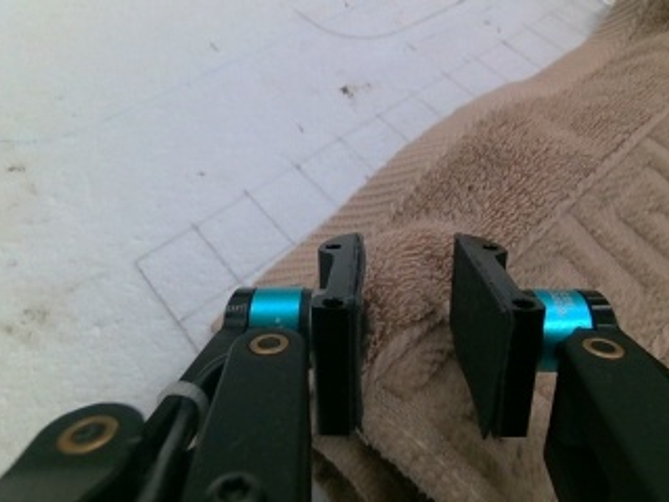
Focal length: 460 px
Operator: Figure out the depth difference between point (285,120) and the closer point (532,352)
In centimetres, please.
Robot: That's about 9.4 centimetres.
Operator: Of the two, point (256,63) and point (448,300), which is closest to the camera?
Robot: Pretty sure it's point (448,300).
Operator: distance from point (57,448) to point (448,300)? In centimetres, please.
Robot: It's about 8.1 centimetres.
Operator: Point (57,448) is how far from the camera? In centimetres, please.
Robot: The camera is 5.4 centimetres from point (57,448).
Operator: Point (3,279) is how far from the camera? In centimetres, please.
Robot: 13.0 centimetres or so.
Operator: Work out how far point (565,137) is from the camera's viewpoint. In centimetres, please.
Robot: That's 16.0 centimetres.
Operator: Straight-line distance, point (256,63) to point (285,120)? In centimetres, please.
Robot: Around 3.4 centimetres, point to point.
